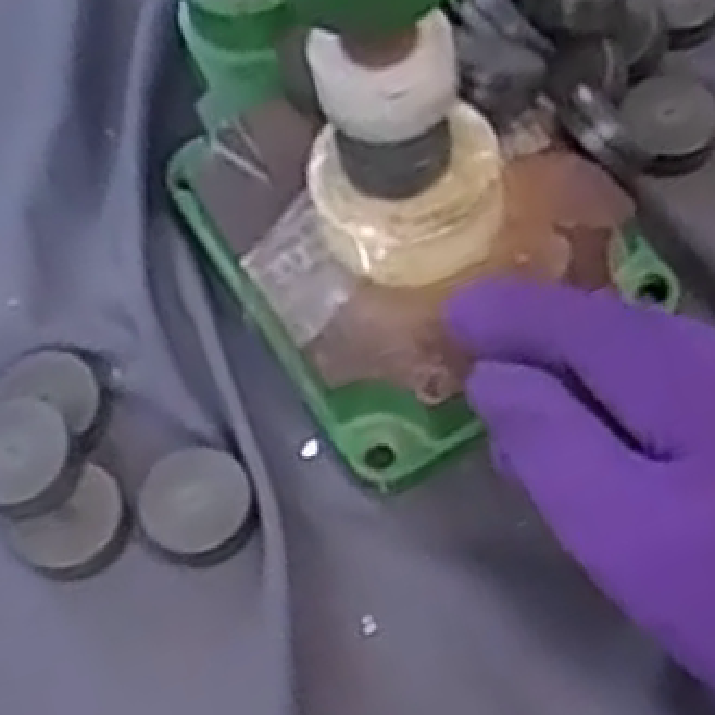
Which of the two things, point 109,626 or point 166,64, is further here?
point 166,64

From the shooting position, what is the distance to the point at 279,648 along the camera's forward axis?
0.40 m

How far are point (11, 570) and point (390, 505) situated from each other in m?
0.11

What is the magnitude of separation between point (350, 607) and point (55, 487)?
0.309 ft

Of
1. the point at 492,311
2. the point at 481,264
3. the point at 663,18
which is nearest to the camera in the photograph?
the point at 492,311

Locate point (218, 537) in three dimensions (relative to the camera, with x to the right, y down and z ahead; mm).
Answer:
(-39, 52, 416)

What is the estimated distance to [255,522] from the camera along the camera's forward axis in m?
0.42

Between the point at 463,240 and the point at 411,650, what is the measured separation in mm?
118

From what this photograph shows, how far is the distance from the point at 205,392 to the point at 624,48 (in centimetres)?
18.0

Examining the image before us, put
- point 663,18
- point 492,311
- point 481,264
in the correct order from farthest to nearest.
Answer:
point 663,18, point 481,264, point 492,311

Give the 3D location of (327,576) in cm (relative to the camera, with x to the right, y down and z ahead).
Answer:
(-0.9, 6.4, 41.7)

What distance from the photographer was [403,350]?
1.371ft

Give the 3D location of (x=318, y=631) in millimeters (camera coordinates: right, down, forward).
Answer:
(-11, 78, 411)

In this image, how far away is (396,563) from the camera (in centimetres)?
41.6

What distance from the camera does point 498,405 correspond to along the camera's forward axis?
0.37m

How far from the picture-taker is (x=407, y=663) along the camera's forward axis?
401 mm

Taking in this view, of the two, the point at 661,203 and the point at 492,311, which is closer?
the point at 492,311

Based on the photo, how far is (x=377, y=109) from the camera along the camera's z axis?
0.38m

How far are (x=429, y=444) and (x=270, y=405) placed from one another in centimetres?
5.6

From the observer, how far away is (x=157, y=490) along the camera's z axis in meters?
0.43

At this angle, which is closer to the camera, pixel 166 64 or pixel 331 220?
pixel 331 220

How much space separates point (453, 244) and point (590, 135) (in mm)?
62

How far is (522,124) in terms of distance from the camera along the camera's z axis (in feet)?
1.47
